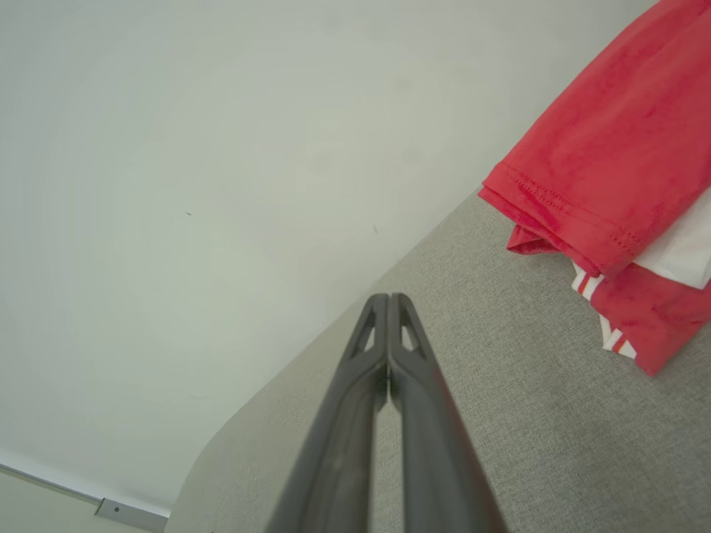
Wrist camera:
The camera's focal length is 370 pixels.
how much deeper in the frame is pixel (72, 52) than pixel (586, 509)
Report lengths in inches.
Depth difference is 13.9 in.
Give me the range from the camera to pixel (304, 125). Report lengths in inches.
20.7 in from the camera.
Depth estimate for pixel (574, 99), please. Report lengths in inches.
7.0 in.
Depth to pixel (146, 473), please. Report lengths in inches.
That's 40.1 in.
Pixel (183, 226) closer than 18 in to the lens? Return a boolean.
false
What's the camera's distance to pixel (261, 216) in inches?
About 23.7 in.
